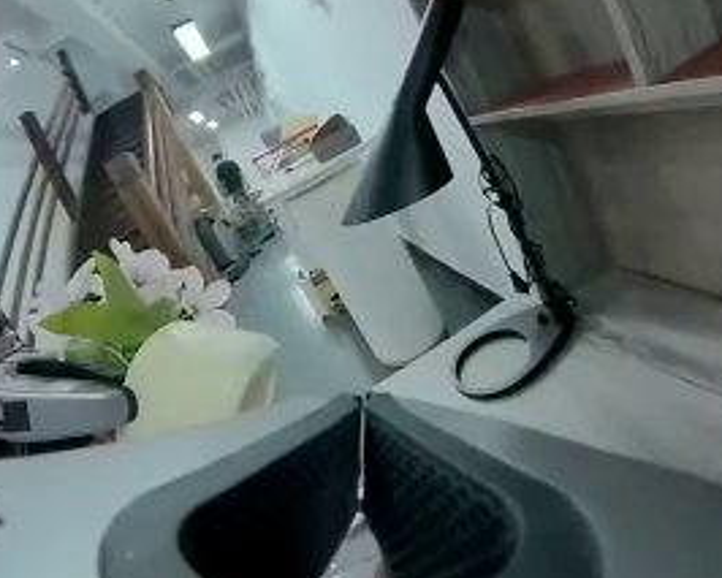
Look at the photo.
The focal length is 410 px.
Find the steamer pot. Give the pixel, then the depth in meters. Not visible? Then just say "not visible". not visible
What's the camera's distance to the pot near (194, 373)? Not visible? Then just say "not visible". 0.24 meters
